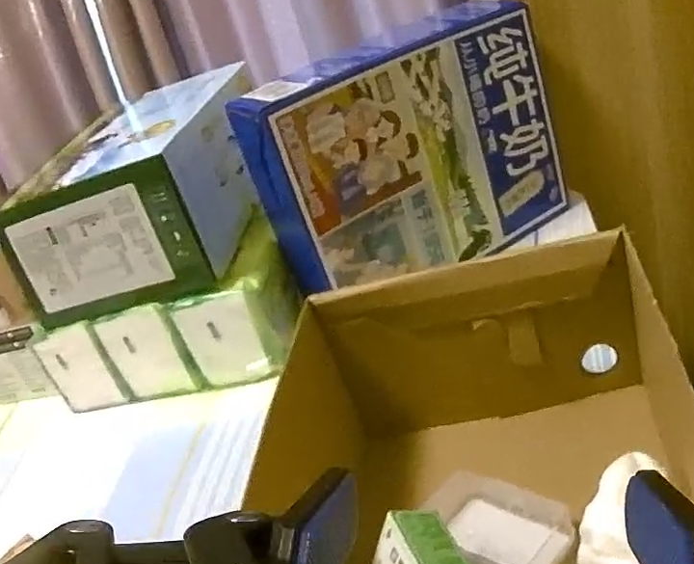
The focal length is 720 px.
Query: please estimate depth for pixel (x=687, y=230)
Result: Looks like 78.2 centimetres.
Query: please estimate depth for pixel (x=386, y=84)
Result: Looks like 58.7 centimetres.
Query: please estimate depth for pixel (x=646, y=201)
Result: Looks like 76.7 centimetres.
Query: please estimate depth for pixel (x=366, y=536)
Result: Looks like 45.1 centimetres.
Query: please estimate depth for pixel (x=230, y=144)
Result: Looks like 69.4 centimetres.
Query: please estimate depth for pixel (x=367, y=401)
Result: Looks like 51.3 centimetres.
